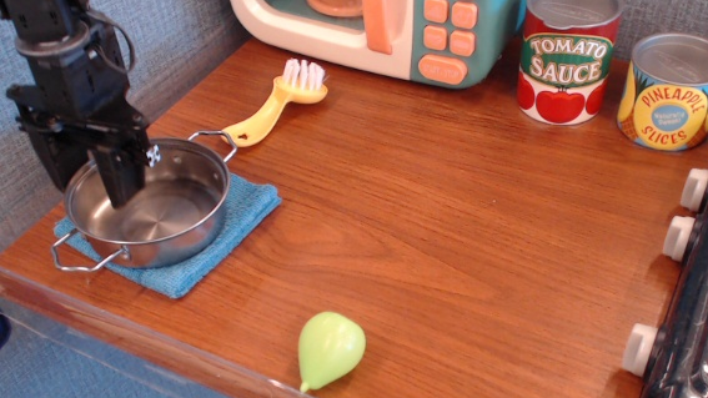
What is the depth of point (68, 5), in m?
0.416
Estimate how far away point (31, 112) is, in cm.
47.0
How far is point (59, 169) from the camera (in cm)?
48.7
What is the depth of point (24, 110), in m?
0.477
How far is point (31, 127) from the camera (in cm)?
46.6
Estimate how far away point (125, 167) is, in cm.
46.3
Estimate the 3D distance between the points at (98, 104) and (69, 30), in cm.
5.1
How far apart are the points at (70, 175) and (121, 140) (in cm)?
6.9
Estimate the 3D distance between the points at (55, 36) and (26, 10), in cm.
1.9
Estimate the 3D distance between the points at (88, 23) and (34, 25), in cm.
3.7
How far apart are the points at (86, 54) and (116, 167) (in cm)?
6.7
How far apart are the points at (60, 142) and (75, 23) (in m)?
0.087
